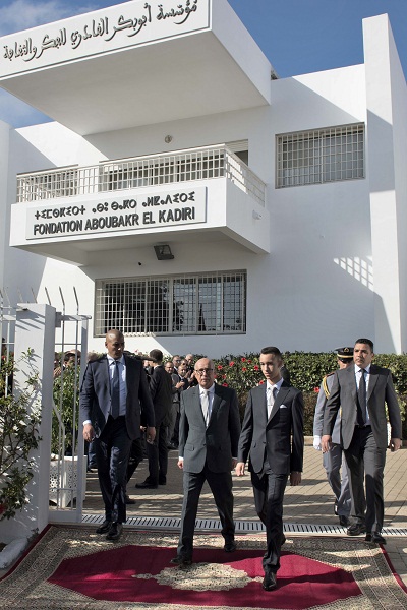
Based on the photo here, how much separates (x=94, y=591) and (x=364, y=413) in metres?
3.00

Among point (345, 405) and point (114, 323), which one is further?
point (114, 323)

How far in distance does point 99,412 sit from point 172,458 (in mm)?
5843

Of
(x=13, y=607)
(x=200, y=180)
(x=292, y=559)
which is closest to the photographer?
(x=13, y=607)

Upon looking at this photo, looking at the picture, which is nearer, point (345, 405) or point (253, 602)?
point (253, 602)

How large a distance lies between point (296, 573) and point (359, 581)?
0.50 meters

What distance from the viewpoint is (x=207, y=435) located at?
5680 millimetres

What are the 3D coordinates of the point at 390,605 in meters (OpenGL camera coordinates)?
(1.30, -2.10, -4.53)

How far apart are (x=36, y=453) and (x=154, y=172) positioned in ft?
36.1

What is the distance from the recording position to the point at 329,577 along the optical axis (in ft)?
16.8

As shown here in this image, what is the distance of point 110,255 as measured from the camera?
17672 mm

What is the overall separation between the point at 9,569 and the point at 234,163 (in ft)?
38.3

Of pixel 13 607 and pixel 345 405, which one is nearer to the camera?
pixel 13 607

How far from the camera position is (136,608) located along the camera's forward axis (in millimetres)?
4531

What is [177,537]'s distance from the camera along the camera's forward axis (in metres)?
6.15

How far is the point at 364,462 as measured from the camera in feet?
20.6

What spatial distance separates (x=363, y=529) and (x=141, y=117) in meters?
13.7

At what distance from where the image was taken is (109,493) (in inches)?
246

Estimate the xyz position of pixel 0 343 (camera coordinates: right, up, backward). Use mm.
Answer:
(-1959, -368, -6254)

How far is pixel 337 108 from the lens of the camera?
1595cm

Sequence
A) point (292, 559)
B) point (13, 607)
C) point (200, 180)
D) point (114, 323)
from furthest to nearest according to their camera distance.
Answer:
point (114, 323) > point (200, 180) > point (292, 559) > point (13, 607)

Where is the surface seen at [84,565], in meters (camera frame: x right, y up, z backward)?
(-1.00, -2.20, -5.46)

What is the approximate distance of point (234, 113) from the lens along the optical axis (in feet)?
55.7
